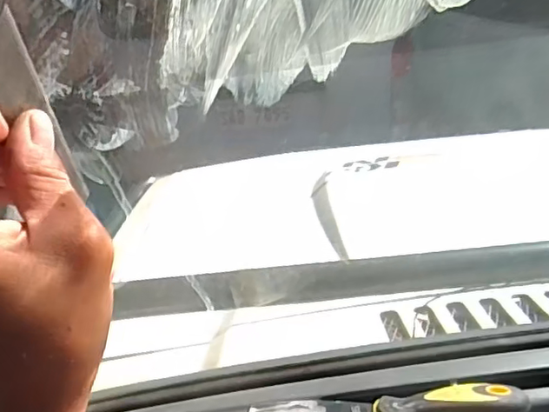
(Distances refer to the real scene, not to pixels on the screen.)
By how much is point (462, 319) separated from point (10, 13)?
0.604 m

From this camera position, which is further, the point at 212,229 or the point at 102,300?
the point at 212,229

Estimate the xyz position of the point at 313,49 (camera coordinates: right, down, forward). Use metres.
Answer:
(0.014, -0.055, 0.203)

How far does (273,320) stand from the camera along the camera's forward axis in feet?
2.346

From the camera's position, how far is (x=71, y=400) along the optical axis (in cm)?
18.6

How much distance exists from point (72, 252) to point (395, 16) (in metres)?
0.130

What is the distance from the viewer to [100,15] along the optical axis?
0.585ft

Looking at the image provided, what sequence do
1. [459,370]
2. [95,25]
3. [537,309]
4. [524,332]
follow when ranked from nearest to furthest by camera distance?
[95,25], [459,370], [524,332], [537,309]

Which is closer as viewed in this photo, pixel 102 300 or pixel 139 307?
pixel 102 300

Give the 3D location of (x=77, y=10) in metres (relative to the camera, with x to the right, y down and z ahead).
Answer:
(-0.058, -0.058, 0.176)

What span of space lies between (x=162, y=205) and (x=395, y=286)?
864mm

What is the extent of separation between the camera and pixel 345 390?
454 mm

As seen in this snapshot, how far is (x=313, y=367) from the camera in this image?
50.9cm

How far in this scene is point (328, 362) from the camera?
517 millimetres

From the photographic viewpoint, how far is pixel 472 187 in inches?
43.00

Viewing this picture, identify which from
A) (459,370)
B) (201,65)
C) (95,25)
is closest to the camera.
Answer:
(95,25)

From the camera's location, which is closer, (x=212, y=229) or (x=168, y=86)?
(x=168, y=86)

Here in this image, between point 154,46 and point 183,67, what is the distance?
0.043 feet

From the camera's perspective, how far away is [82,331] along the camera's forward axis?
0.596ft

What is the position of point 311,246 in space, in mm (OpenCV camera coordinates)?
(70, 76, 1076)

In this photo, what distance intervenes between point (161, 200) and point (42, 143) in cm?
121.6

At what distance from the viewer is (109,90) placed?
8.09 inches

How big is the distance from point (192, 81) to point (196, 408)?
12.93 inches
